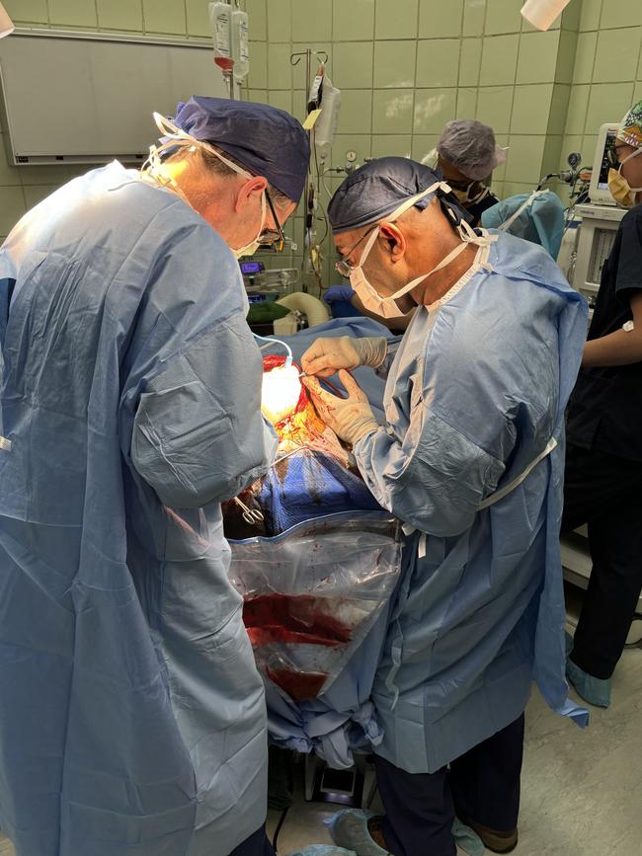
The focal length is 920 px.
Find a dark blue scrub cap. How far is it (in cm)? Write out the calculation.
Pixel: (251, 138)
Endpoints: (181, 102), (307, 168)
Size in the image = sqrt((307 - 181)^2 + (168 - 102)^2) = 142 px
True size ≈ 22.9 cm
Depth = focal length * true size / size in the image = 920 * 22.9 / 142 = 148.4 cm
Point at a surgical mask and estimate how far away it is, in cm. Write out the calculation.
Pixel: (193, 146)
Endpoints: (153, 114), (260, 244)
Size in the image = sqrt((260 - 153)^2 + (244 - 114)^2) = 168 px
True size ≈ 26.6 cm
Depth = focal length * true size / size in the image = 920 * 26.6 / 168 = 145.7 cm
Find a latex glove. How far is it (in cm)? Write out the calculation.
Pixel: (344, 353)
Endpoints: (301, 361), (387, 347)
Size in the image = sqrt((387 - 301)^2 + (361 - 347)^2) = 87 px
True size ≈ 17.8 cm
Depth = focal length * true size / size in the image = 920 * 17.8 / 87 = 188.2 cm
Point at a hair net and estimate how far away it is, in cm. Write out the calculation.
Pixel: (383, 193)
Endpoints: (328, 206), (441, 180)
Size in the image = sqrt((441 - 328)^2 + (206 - 180)^2) = 116 px
True size ≈ 19.7 cm
Depth = focal length * true size / size in the image = 920 * 19.7 / 116 = 156.2 cm
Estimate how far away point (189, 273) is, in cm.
129.6
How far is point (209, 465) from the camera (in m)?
1.291
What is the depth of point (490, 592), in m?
1.628
